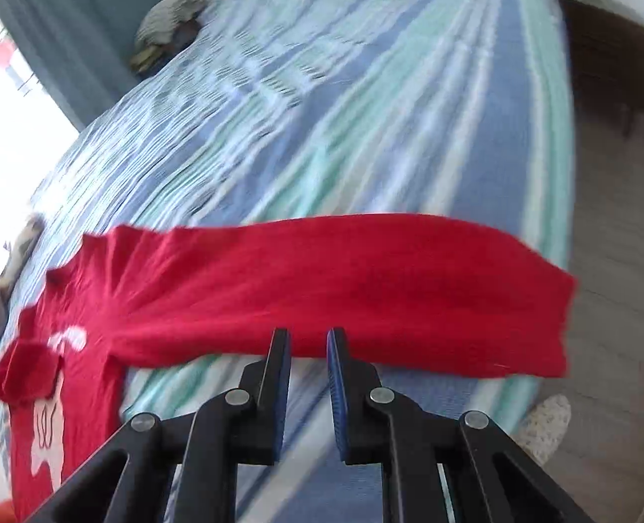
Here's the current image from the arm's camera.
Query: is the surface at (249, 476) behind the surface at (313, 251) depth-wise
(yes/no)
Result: no
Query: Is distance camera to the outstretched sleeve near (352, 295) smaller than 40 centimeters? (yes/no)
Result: yes
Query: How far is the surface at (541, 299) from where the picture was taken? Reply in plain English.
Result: From the lens, the surface at (541, 299) is about 14.3 centimeters away.
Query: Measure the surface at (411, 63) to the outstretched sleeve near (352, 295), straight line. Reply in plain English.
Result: Straight-line distance, the surface at (411, 63) to the outstretched sleeve near (352, 295): 31.6 centimeters.
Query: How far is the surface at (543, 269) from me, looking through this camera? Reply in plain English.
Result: The surface at (543, 269) is at a depth of 15.0 centimeters.
